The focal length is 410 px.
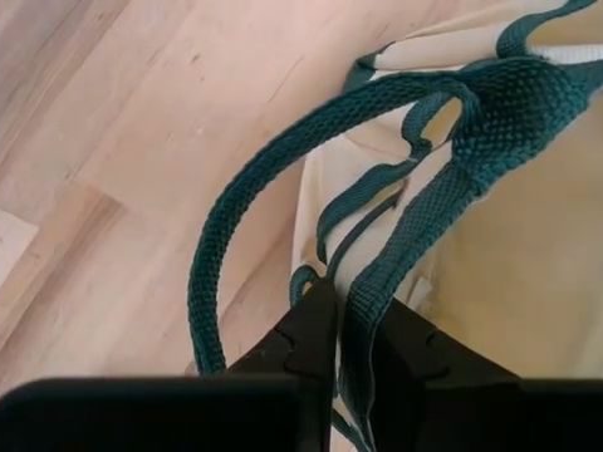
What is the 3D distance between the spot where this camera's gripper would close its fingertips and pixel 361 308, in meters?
0.024

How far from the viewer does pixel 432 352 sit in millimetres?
65

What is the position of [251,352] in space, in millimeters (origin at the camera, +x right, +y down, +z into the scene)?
(-8, 21, 67)

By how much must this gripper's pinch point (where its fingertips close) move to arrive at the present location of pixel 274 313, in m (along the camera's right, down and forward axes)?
(-0.027, 0.029, 0.117)

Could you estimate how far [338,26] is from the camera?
0.661ft

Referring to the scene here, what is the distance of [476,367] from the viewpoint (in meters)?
0.060

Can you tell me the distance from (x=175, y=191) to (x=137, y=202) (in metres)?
0.017

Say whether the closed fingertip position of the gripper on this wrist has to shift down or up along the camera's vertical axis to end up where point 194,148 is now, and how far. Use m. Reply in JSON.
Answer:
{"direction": "up", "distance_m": 0.055}

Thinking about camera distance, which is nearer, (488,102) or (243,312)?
(488,102)

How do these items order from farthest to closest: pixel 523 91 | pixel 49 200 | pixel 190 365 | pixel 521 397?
pixel 190 365 → pixel 49 200 → pixel 523 91 → pixel 521 397

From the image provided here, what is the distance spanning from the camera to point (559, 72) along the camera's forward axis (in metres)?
0.072

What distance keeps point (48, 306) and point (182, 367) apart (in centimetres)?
7.0

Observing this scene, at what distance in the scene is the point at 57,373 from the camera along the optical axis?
18.6cm

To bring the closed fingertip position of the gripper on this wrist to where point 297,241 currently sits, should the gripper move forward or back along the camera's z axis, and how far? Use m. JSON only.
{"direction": "forward", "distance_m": 0.107}

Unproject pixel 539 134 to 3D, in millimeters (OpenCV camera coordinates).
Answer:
(43, -17, 73)

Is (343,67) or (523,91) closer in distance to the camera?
(523,91)

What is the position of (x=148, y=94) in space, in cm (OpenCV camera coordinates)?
(-6.5, -5.6, 17.4)

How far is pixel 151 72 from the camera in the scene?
0.564 feet

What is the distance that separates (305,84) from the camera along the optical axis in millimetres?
202

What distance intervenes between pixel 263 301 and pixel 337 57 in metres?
0.133

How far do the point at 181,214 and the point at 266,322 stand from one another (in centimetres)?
7.8

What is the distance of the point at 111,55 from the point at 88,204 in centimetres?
6.2

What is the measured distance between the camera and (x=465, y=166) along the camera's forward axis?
3.05 inches

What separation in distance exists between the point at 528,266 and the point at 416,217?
0.162 m

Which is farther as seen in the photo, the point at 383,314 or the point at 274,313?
the point at 274,313

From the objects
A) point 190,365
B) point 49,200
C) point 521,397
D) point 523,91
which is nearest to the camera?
point 521,397

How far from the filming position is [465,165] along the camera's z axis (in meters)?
0.077
